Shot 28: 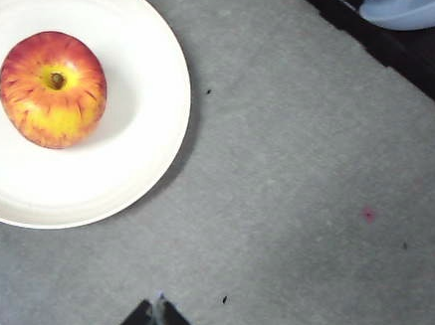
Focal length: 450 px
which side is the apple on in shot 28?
left
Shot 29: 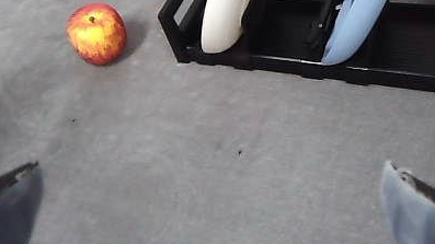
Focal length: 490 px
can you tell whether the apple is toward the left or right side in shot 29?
left
